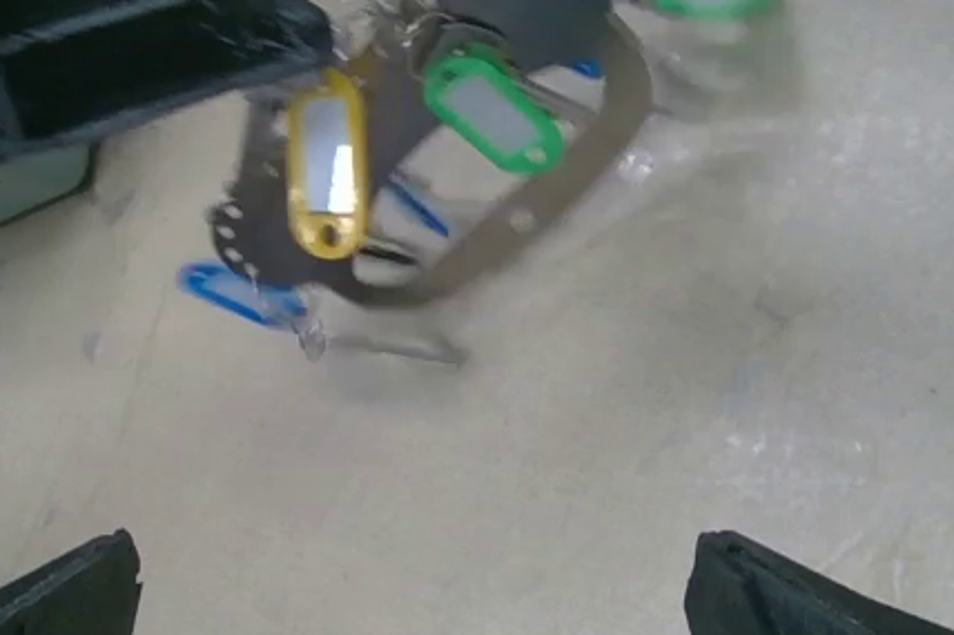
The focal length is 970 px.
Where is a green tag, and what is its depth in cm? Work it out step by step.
Pixel: (480, 103)
Opposite edges: (465, 138), (521, 90)
Size in pixels = sqrt((521 - 465)^2 + (138 - 90)^2) = 74 px
Physical size: about 2.0 cm
Distance = focal length * physical size / size in pixels = 970 * 2.0 / 74 = 26.2 cm
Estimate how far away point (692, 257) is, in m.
0.284
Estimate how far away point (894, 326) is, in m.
0.244
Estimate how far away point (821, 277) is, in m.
0.258
